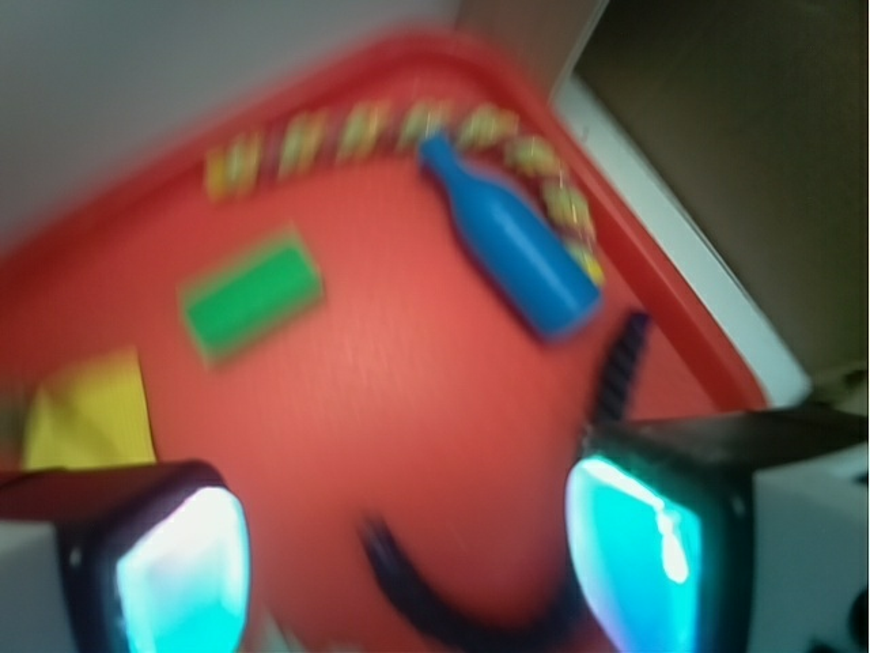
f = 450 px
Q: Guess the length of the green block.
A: Approximately 62 mm.
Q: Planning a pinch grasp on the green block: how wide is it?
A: Approximately 35 mm.
